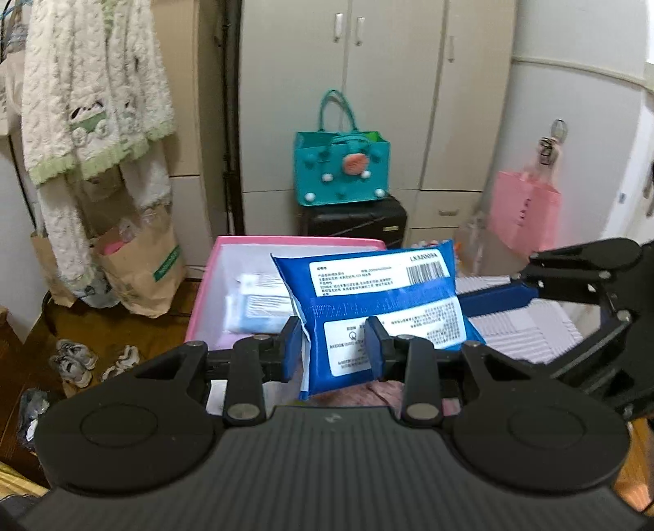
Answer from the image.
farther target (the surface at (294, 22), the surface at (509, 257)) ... The surface at (509, 257)
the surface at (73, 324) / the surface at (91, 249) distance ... 53 centimetres
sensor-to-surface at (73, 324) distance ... 102 centimetres
